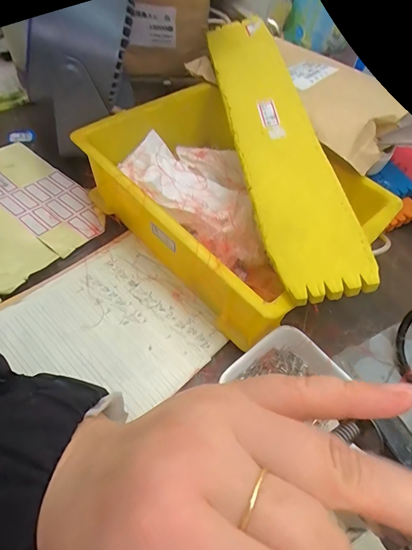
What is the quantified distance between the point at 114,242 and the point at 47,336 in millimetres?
109

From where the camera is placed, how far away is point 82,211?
374 millimetres

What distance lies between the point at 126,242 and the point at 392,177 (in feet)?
0.967

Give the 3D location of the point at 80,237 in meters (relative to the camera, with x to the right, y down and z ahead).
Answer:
(-0.122, -0.037, 0.349)

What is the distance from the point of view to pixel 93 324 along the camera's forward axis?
29.4 centimetres

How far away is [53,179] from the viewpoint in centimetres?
40.0

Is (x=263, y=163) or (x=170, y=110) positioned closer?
(x=263, y=163)

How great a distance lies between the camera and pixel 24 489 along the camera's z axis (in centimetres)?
13.5

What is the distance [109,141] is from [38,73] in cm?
10.9

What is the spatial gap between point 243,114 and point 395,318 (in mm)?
225

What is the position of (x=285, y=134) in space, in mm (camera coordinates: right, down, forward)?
(67, -117, 300)

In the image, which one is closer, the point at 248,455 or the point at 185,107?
the point at 248,455

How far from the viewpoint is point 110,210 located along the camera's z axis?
1.166ft

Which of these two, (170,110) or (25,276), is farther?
(170,110)

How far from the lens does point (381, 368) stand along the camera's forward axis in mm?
298

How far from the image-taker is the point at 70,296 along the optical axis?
0.300 metres

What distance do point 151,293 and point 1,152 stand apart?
26.6cm

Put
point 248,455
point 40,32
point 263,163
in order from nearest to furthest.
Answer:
1. point 248,455
2. point 263,163
3. point 40,32

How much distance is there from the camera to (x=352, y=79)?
379 millimetres

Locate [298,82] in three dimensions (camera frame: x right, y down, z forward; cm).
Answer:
(9.6, -20.1, 37.4)

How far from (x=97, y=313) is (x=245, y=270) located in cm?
13.5

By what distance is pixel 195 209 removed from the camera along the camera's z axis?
323mm

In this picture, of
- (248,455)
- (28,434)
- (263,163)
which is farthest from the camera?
(263,163)
